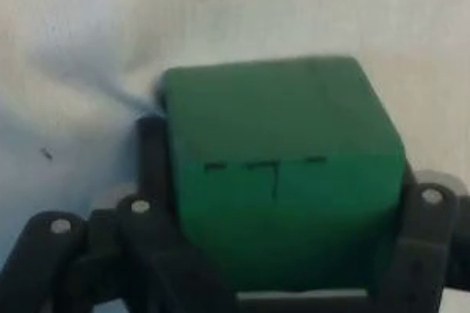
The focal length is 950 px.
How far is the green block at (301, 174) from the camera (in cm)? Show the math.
Physical size ~ 4.7 cm
Edges: (174, 184), (405, 167)
Size in the image = sqrt((405 - 174)**2 + (184 - 167)**2) = 232 px
Distance = focal length * physical size / size in the image = 950 * 4.7 / 232 = 19.2 cm
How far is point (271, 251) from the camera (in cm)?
20.9
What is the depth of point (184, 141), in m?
0.210
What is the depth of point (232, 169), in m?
0.198
